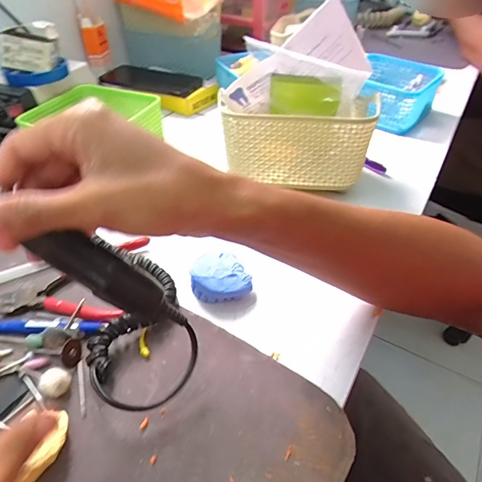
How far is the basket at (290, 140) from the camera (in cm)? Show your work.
Endpoints: (218, 108), (380, 113)
Physical size ~ 18.5 cm
Size in the image = sqrt((380 - 218)**2 + (113 - 108)**2) = 162 px
Focal length ~ 380 px
Distance from the camera = focal length * physical size / size in the image = 380 * 18.5 / 162 = 43.4 cm
